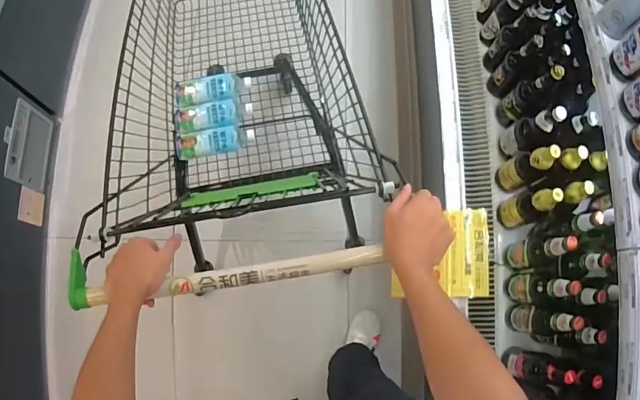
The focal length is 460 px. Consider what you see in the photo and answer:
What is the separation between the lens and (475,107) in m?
1.143

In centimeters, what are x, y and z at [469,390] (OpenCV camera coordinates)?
(12.9, 16.7, 35.7)

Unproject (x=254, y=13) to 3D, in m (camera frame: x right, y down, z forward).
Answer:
(-0.187, -0.516, 1.173)

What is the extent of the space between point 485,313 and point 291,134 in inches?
26.38

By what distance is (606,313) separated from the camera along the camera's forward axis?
0.900 m

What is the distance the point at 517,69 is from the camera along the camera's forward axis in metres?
0.969

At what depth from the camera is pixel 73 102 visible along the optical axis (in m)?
1.614

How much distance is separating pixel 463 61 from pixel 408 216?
778 mm

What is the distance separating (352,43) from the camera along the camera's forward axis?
166.5 centimetres

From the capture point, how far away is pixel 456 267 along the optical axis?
1064 mm

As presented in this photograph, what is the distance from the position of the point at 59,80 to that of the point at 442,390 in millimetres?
1770

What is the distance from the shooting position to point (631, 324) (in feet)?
2.149

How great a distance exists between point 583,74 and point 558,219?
0.361 metres

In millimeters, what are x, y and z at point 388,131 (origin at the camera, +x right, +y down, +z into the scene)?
(250, -253, 1643)

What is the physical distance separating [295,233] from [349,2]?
37.24 inches

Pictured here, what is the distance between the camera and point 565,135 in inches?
36.22

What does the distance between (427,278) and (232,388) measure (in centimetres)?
116.4

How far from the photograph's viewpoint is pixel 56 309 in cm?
140.0
